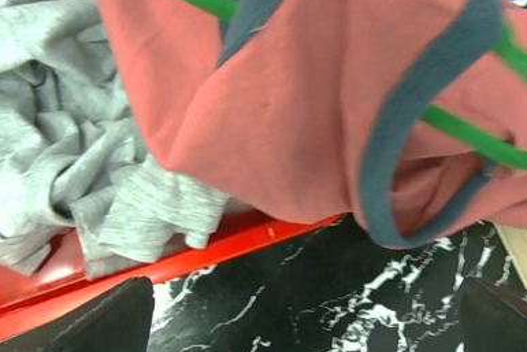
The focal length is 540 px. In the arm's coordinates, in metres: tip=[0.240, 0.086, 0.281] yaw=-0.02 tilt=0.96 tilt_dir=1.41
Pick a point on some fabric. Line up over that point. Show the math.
Fabric: at (2, 123)
Spot straight below the gripper: (238, 272)
Error right in the picture ≈ -0.149 m
Error up in the picture ≈ 0.094 m
Picture right, in the arm's axes = (cos(yaw), sin(yaw)) = (cos(-0.02), sin(-0.02)) = (1.000, -0.020)
Picture up, in the arm's axes = (-sin(yaw), cos(yaw)) = (0.020, 1.000)
Move = error right * picture right + error up * picture up = -0.149 * (1.000, -0.020) + 0.094 * (0.020, 1.000) = (-0.147, 0.097) m
New position = tip + move = (0.240, 0.086) + (-0.147, 0.097) = (0.093, 0.183) m
Distance to move = sqrt((-0.147)^2 + 0.097^2) = 0.176 m
Already lined up (within 0.02 m)? 0.176 >= 0.02, so no
